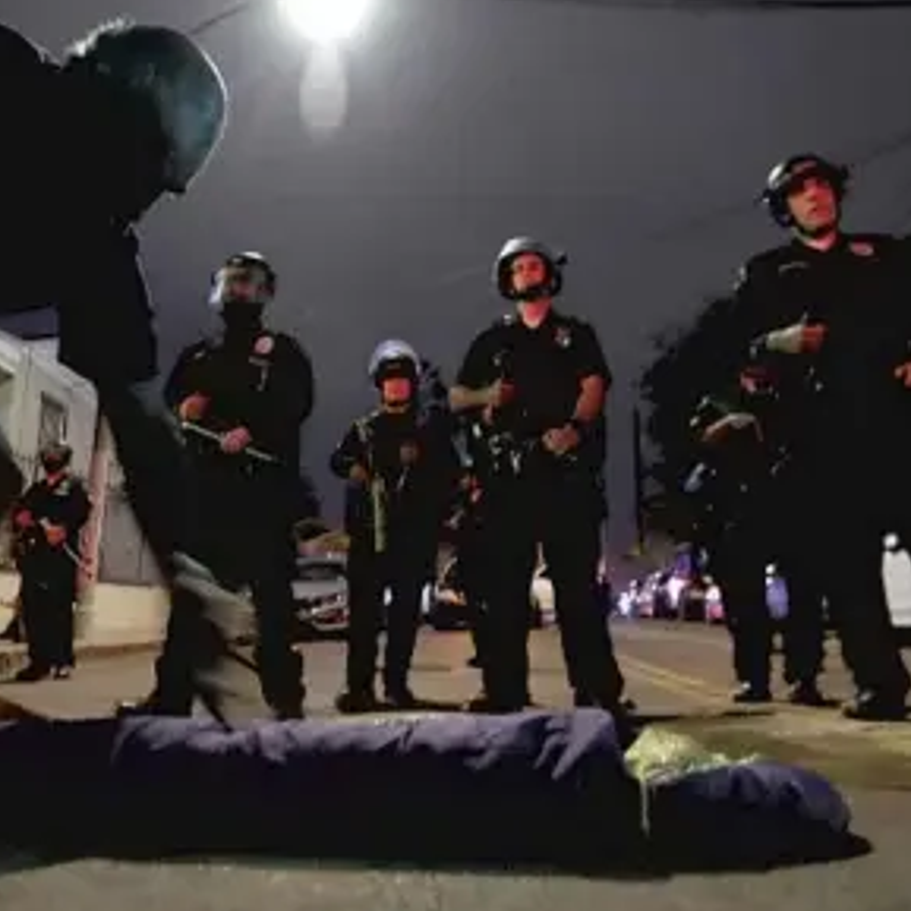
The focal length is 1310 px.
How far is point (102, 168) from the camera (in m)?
3.564
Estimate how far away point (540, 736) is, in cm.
309.3
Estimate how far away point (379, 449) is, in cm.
447.0
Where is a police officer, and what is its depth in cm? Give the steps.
Pixel: (846, 408)
Edge pixels: (808, 156), (884, 717)
Span in the image = sqrt((884 - 808)^2 + (717 - 156)^2) = 566 px
Actual span ≈ 183.0 cm
Depth = focal length * actual span / span in the image = 1310 * 183.0 / 566 = 423.6 cm
